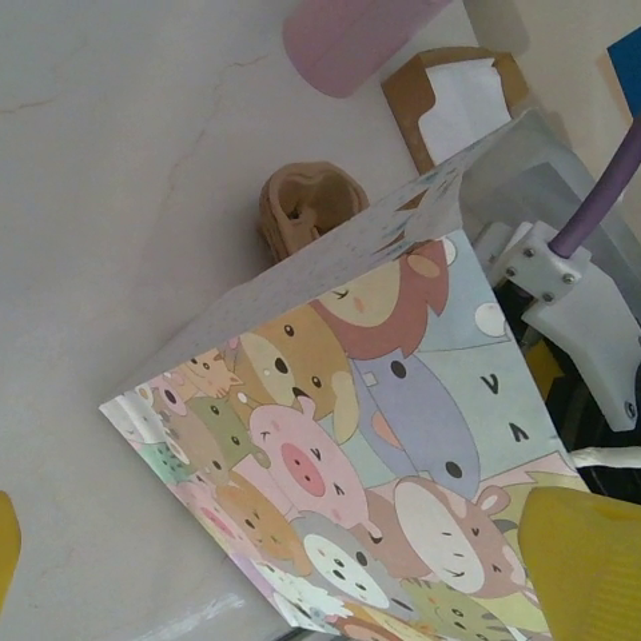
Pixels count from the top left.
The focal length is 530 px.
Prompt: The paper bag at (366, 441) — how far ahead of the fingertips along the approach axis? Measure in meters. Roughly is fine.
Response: 0.07 m.

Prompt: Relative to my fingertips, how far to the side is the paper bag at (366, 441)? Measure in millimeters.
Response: About 34 mm to the right, I think.

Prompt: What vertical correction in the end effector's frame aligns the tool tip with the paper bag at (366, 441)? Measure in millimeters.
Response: Move 41 mm down.

